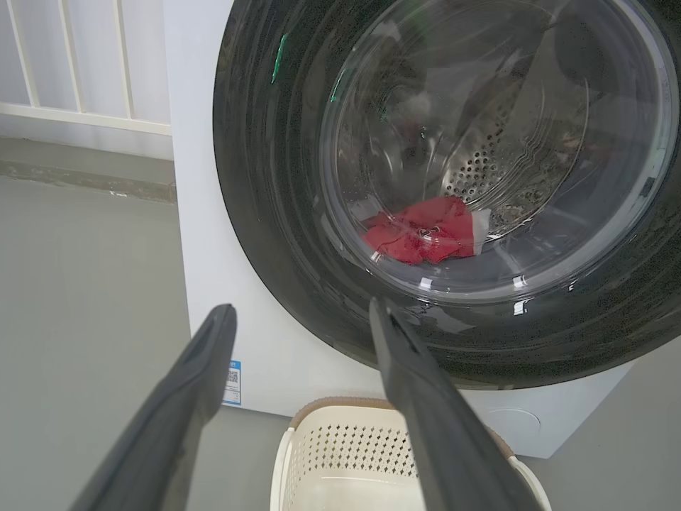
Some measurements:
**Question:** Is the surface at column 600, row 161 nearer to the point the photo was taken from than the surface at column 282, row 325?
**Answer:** yes

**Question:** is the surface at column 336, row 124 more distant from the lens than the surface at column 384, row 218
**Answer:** no

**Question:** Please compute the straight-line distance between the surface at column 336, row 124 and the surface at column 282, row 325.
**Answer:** Around 9.5 inches.

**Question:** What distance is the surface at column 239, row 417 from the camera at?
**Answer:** The depth is 20.4 inches.

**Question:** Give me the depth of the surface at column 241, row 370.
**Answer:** Roughly 18.5 inches.

